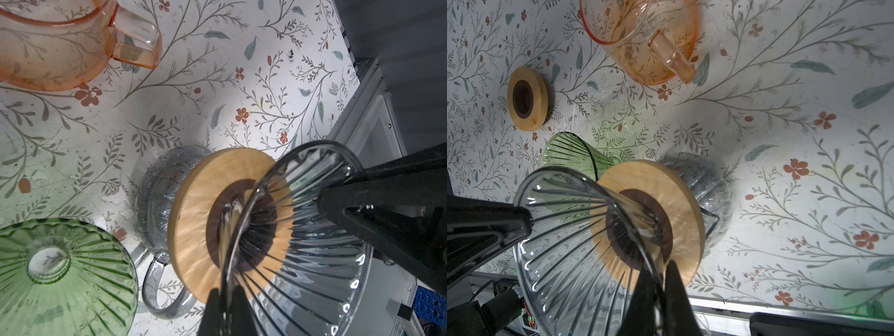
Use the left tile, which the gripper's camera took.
### camera to the wooden collar at pixel (196, 205) distance pls
Round it.
0.14 meters.

### Looking at the gripper, is the wooden collar at pixel (196, 205) off to its left or its right?
Left.

